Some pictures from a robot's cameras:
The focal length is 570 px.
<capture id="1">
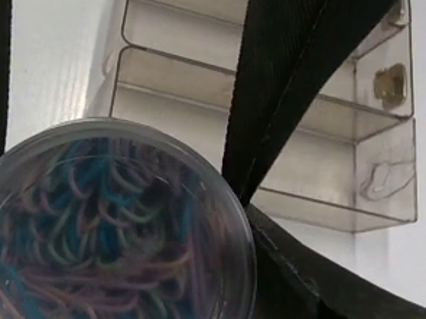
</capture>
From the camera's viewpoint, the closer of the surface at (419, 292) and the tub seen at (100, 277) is the tub seen at (100, 277).
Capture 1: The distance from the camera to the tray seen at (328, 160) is 48 cm.
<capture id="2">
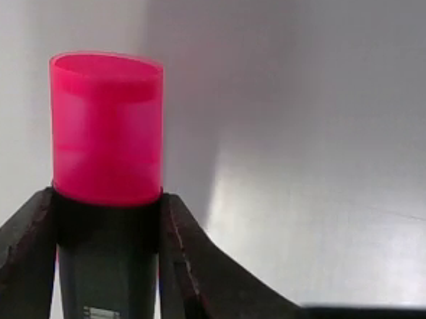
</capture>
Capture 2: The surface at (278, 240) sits 18 cm from the camera.
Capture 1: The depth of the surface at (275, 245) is 11 cm.
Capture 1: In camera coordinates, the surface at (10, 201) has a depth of 11 cm.
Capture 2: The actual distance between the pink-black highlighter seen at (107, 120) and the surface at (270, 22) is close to 6 cm.
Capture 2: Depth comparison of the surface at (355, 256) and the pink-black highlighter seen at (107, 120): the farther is the surface at (355, 256).
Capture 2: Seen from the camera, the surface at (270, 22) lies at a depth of 15 cm.
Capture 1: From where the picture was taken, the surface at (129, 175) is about 11 cm away.
